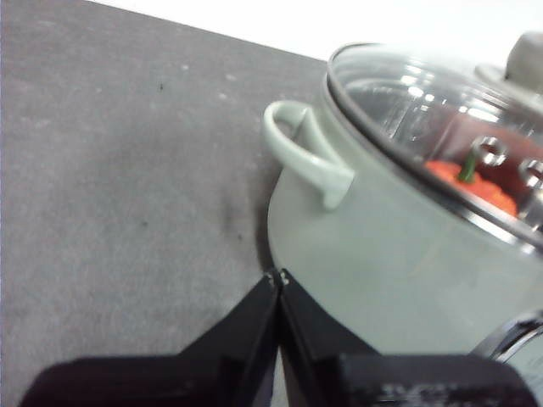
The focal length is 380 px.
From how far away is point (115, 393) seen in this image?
5.2cm

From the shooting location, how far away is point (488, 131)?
1.055 ft

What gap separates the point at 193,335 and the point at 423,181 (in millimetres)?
163

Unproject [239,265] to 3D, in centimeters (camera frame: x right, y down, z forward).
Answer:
(-2.9, 4.7, 29.4)

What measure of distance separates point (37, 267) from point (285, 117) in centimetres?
18.1

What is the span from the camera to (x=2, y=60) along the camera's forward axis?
422 millimetres

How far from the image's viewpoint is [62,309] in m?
0.227

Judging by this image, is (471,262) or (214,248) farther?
(214,248)

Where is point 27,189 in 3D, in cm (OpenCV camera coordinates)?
(-18.7, -1.1, 28.9)

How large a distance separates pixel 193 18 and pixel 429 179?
2.153 ft

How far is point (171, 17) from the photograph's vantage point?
2.264ft

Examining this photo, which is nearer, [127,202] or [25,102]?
[127,202]

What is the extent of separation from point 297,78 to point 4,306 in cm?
55.1

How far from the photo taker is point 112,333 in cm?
22.5

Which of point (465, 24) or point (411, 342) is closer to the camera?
point (411, 342)

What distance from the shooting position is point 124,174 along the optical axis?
1.100ft

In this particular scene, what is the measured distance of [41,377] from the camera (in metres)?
0.055

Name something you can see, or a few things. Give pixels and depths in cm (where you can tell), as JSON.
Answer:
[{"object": "lid", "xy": [424, 92]}, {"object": "pumpkin", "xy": [474, 183]}, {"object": "steamer", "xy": [398, 254], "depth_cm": 18.7}]
